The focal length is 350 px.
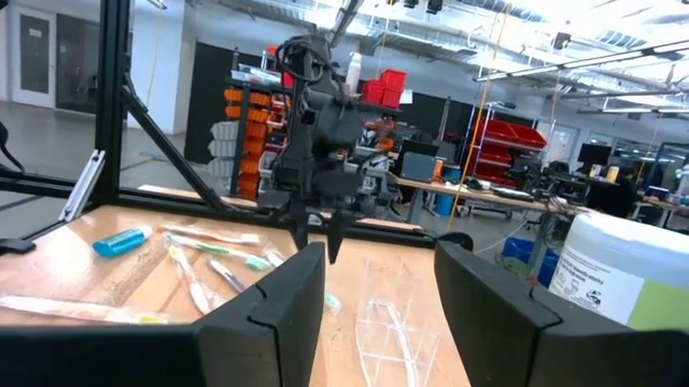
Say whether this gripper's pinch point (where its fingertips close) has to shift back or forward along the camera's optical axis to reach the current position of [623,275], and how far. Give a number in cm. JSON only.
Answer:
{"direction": "forward", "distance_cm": 16.2}

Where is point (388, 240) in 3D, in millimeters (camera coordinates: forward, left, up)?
(796, -96, -102)

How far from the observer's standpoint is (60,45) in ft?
14.622

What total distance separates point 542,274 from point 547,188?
73.1 cm

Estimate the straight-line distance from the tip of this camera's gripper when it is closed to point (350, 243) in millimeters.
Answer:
649

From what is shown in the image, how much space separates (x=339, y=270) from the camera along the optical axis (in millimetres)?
608

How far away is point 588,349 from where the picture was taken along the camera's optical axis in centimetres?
4.8

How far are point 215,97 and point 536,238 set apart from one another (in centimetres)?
392.9

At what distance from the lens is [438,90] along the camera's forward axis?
5036 millimetres

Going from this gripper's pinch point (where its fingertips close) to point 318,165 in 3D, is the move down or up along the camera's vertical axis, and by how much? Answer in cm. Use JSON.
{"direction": "up", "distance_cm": 6.1}

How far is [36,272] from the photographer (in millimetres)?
427

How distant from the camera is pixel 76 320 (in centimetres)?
35.7

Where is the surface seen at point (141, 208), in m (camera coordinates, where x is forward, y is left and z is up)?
(0.709, 0.420, -0.025)

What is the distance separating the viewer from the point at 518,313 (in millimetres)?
63

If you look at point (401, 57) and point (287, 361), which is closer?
point (287, 361)

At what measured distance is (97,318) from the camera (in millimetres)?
365

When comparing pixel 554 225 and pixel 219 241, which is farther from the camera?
pixel 554 225

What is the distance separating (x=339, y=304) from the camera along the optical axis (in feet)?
1.622

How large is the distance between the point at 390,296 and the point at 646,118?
20.604ft

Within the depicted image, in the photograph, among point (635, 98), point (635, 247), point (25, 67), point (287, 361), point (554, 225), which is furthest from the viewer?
point (635, 98)

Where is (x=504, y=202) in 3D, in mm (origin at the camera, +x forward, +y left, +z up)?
(2411, -1102, -48)

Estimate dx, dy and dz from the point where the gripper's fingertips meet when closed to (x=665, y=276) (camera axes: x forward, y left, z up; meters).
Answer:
(0.148, -0.228, -0.042)

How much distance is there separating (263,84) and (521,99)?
4.097 meters

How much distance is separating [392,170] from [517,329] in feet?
8.023

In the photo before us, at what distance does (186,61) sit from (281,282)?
5.461 m

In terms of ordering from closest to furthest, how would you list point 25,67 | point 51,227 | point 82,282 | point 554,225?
point 82,282 → point 51,227 → point 554,225 → point 25,67

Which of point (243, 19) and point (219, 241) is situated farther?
point (243, 19)
